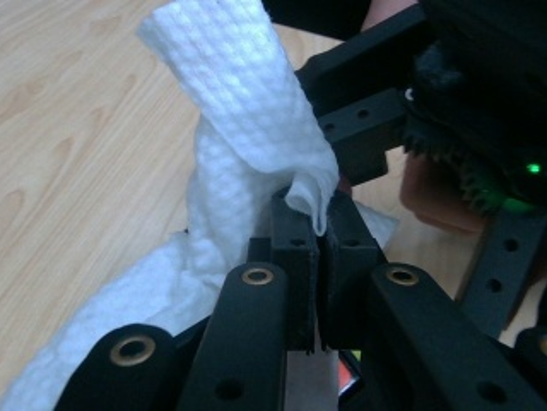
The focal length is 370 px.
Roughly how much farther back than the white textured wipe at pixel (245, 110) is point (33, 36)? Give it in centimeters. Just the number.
24.3
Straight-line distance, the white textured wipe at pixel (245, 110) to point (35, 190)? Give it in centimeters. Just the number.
20.4
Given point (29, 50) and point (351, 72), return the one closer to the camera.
point (351, 72)
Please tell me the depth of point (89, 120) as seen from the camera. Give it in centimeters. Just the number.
27.2
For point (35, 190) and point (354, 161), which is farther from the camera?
point (35, 190)
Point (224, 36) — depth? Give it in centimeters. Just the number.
8.3
